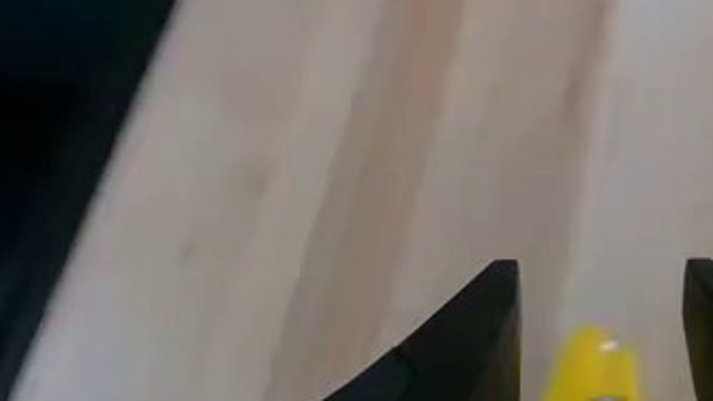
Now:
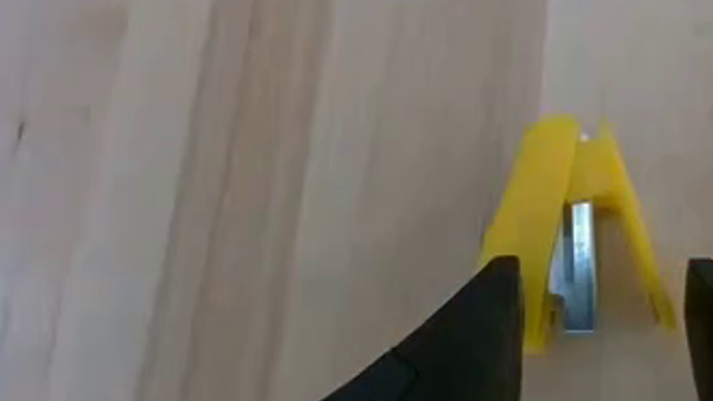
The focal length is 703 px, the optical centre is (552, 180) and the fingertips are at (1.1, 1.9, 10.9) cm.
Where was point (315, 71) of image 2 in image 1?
[403, 231]
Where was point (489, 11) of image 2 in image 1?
[539, 190]
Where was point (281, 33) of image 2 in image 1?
[380, 200]
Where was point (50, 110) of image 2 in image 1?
[206, 244]
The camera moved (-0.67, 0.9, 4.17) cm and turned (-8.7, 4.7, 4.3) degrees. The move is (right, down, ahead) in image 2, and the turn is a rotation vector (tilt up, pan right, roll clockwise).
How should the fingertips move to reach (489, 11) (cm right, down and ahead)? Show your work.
Match in image 1: (539, 190)
Lens distortion: small
Without the rotation = (539, 190) rotated by (8.7, -4.7, -4.3) degrees = (477, 86)
Shift in y = 86 − 11 = 75 px
Pixels from centre = 86 − 180 = -94 px
Depth = (focal length × move down − pixels from centre × move ahead) / shift = (703 × 0.9 − (-94) × 4.17) / 75 = (632.7 − (-391.98)) / 75 = 1024.68 / 75 = 13.7 cm
Right of the camera = (x − centre x) × depth / focal length = (489 − 552) × 13.7 / 703 = -1.2 cm
Down from the camera = (y − centre y) × depth / focal length = (11 − 180) × 13.7 / 703 = -3.3 cm
Offset = (right, down, depth) − fingertips = (-1.2, -3.3, 13.7) − (1.1, 1.9, 10.9) = (-2.3, -5.2, 2.8) cm
Would closing now pinch that exact spot? no
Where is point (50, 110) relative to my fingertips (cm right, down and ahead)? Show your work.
Match in image 1: (206, 244)
Lens distortion: small
Without the rotation = (206, 244) rotated by (8.7, -4.7, -4.3) degrees = (135, 167)
Shift in x = 135 − 50 = 85 px
Pixels from centre = 135 − 552 = -417 px
Depth = (focal length × move right − pixels from centre × move ahead) / shift = (703 × (-0.67) − (-417) × 4.17) / 85 = (-471.01 − (-1738.89)) / 85 = 1267.88 / 85 = 14.9 cm
Right of the camera ≈ -10.8 cm
Down from the camera ≈ -1.5 cm
Offset = (right, down, depth) − fingertips = (-10.8, -1.5, 14.9) − (1.1, 1.9, 10.9) = (-11.9, -3.4, 4.0) cm
Would closing now pinch that exact spot? no
